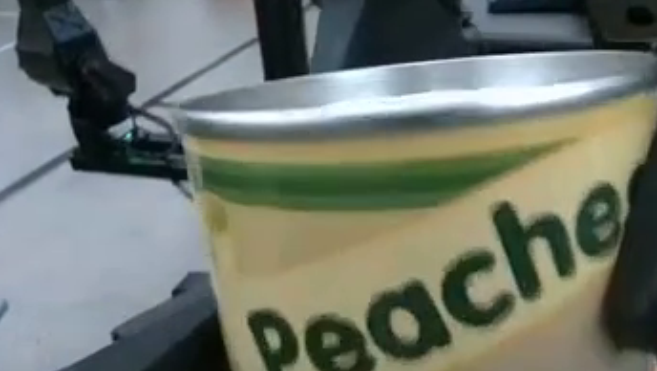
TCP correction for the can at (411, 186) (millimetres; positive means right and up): -9, 36
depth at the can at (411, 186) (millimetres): 62
